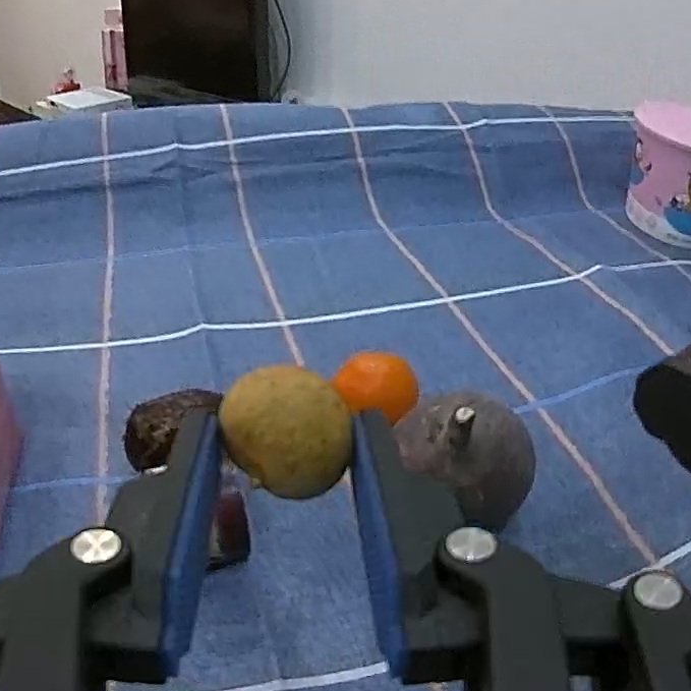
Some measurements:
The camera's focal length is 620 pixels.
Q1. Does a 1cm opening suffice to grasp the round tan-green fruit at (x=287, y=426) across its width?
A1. No

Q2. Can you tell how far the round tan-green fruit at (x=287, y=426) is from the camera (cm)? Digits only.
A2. 10.9

